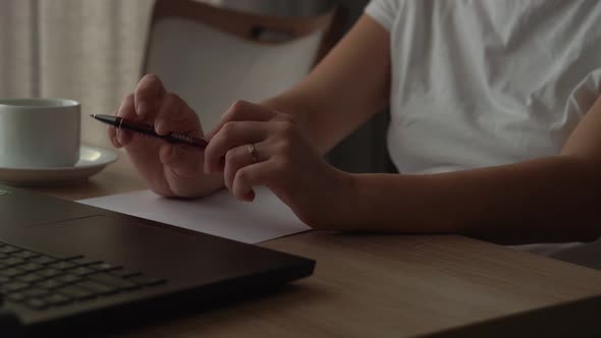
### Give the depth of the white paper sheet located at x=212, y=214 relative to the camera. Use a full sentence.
From where the picture was taken, the white paper sheet located at x=212, y=214 is about 1.301m away.

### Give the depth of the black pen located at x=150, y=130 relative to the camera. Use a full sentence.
From where the picture was taken, the black pen located at x=150, y=130 is about 1.298m away.

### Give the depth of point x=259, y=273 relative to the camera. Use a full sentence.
From where the picture was taken, point x=259, y=273 is about 1.009m away.

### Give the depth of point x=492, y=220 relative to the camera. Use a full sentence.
From where the picture was taken, point x=492, y=220 is about 1.282m away.

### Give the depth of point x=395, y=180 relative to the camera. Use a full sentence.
From where the picture was taken, point x=395, y=180 is about 1.265m away.

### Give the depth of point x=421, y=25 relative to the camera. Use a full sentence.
From where the picture was taken, point x=421, y=25 is about 1.771m away.

